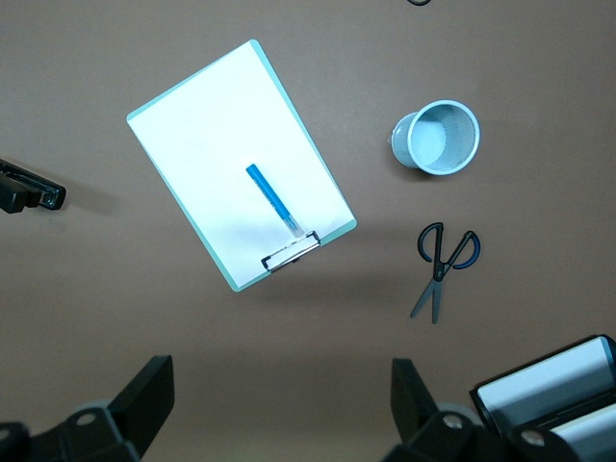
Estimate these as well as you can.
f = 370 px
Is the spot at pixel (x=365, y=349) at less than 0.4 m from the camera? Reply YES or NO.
NO
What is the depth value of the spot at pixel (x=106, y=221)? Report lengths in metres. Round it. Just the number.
0.57
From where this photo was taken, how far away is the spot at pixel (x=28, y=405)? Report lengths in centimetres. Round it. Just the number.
62
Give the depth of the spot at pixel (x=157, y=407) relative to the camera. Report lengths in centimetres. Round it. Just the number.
13
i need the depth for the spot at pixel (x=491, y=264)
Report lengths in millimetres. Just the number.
586
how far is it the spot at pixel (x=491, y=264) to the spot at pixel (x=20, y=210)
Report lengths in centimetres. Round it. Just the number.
68
